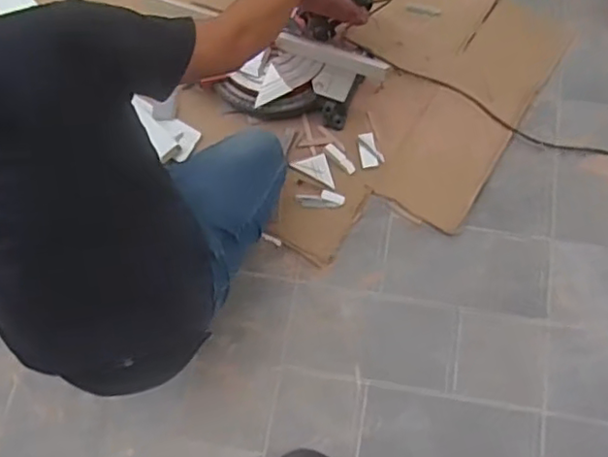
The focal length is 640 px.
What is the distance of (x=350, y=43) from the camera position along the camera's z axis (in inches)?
66.27

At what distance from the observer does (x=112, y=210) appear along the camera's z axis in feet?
3.564

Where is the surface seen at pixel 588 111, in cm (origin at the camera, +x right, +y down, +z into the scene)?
(69.0, -28.5, 152.7)

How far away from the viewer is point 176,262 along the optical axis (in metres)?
1.167

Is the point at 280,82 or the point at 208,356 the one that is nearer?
the point at 208,356

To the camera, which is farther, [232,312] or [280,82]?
[280,82]

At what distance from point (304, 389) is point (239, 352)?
0.170 metres

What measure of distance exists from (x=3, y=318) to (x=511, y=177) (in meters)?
1.131

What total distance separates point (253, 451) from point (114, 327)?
467 millimetres

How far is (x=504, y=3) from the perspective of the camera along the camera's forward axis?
5.377 feet

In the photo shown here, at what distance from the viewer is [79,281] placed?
1.096 metres

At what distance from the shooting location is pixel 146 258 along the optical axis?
44.83 inches

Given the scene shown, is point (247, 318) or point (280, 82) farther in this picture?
point (280, 82)

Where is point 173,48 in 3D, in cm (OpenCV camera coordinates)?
(-21.3, -29.4, 103.6)

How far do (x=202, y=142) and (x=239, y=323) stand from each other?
50.8 centimetres

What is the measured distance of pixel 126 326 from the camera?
117.4cm

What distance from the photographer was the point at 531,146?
153.3 centimetres

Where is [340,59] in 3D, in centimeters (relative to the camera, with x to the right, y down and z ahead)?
(9.5, -43.2, 162.0)

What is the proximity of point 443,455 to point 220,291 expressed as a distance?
0.631 metres

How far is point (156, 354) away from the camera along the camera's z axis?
1.230 metres

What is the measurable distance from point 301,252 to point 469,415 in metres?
0.530
